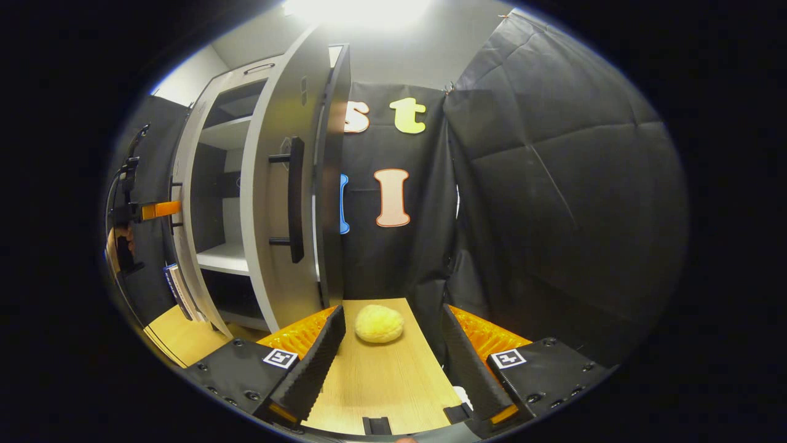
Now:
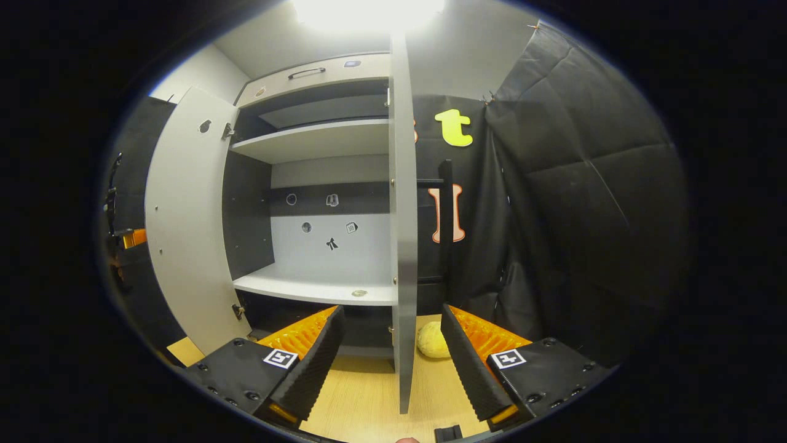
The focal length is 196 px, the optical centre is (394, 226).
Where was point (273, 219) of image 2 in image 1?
[224, 200]
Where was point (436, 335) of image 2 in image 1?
[370, 317]
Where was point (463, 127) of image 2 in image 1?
[418, 114]
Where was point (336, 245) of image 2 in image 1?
moved
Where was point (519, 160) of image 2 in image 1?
[466, 146]
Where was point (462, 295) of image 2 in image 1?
[407, 281]
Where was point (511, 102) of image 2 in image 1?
[467, 91]
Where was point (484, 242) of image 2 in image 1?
[431, 228]
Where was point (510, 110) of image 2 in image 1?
[464, 98]
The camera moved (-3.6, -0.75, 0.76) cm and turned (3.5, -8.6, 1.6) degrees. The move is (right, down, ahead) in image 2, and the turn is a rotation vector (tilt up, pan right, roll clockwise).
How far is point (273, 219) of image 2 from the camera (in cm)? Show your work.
Same point in image 1: (224, 200)
Lens distortion: too large to triangulate
Depth ~ 18.2 cm
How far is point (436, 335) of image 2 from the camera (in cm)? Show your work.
Same point in image 1: (370, 317)
Lens distortion: too large to triangulate
Depth ~ 16.2 cm
